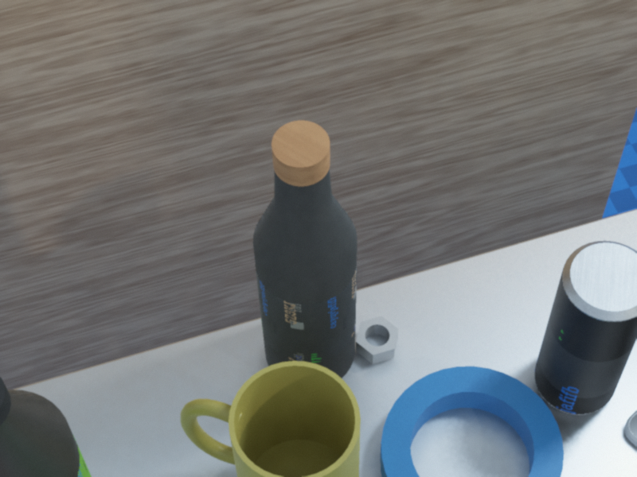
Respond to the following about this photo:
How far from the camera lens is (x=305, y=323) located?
767 millimetres

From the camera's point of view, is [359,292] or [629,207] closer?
[359,292]

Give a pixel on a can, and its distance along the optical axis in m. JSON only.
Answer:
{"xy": [589, 328], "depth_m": 0.735}

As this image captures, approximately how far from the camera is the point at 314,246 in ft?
2.338

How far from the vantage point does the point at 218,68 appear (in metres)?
1.002

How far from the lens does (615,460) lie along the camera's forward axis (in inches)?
32.14

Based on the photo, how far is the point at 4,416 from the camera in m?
0.609

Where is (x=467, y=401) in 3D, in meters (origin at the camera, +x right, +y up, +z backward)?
(0.095, -0.104, -0.828)

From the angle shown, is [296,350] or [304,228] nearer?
[304,228]

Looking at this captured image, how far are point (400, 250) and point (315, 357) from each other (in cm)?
53.1

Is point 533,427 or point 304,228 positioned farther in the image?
point 533,427

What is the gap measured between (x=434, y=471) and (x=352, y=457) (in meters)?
0.116

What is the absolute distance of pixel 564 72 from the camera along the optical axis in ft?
3.789

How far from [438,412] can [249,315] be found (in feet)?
1.734

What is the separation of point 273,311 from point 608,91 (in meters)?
0.555

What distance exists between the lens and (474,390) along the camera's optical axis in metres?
0.817

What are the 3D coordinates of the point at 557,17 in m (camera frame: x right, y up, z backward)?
(0.200, 0.185, -1.085)

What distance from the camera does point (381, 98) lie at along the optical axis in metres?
1.101
